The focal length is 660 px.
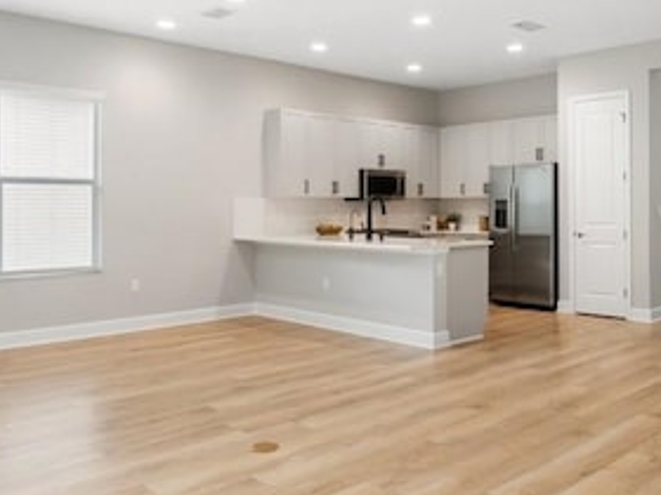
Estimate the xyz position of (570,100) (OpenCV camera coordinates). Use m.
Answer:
(2.74, -1.68, 7.19)

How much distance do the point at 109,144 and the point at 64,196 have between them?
65 cm

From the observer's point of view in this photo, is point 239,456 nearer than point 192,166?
Yes

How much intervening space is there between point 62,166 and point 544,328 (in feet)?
16.2

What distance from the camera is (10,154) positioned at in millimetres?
6104

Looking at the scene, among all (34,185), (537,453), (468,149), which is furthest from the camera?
(468,149)

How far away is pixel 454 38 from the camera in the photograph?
6555 mm

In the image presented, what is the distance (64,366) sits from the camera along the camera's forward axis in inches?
209

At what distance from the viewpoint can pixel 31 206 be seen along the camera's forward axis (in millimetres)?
6247

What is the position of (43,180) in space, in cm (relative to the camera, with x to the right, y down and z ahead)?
(-260, -63, 629)

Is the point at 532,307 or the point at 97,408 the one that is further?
the point at 532,307

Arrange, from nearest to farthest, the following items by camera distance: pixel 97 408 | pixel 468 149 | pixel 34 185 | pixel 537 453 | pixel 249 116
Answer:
pixel 537 453 → pixel 97 408 → pixel 34 185 → pixel 249 116 → pixel 468 149

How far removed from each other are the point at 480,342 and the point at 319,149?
3.30 m

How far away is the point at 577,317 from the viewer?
711 cm

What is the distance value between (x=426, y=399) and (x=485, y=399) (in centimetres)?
37

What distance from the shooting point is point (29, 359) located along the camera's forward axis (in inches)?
219

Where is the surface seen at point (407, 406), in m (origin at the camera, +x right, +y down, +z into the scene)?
(0.49, 0.97, 4.02)

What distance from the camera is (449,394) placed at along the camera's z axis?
4.24 metres

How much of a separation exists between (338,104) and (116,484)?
20.4 feet

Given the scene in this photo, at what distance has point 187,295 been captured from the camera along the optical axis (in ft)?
23.5

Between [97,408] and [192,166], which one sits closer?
[97,408]

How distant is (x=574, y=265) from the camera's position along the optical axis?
7308 millimetres

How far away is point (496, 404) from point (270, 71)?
5.10 m
